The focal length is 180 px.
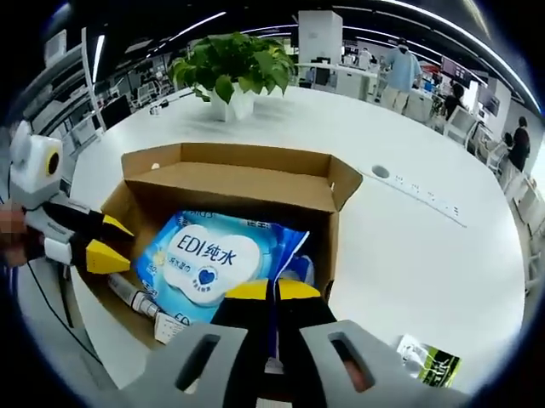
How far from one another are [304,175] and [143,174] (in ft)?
0.849

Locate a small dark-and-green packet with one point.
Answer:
[429, 361]

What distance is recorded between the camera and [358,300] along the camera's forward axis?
17.0cm

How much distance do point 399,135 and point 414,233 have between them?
1.302 ft

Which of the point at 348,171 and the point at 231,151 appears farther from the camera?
the point at 231,151

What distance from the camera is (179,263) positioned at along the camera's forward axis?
5.67 inches

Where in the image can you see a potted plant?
(233, 72)

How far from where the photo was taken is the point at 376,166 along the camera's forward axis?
0.337m

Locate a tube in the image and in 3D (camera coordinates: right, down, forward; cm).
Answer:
(140, 299), at (-15.7, 11.6, 14.4)

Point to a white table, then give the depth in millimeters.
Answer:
[409, 221], 237 millimeters

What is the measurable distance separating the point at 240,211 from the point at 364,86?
10.489 feet

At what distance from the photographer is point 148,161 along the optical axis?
0.824ft

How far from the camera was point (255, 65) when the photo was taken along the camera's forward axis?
37.1 centimetres

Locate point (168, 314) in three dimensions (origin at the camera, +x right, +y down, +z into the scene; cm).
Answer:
(-9.3, 10.1, 11.5)

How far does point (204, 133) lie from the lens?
0.473 m

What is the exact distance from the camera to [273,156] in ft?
0.974

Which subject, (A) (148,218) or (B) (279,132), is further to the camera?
(B) (279,132)

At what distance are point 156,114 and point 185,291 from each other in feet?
3.401

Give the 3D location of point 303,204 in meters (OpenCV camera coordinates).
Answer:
(0.027, 0.003, 0.158)

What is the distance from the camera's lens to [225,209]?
0.182 metres

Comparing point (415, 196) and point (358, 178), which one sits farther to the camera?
point (415, 196)
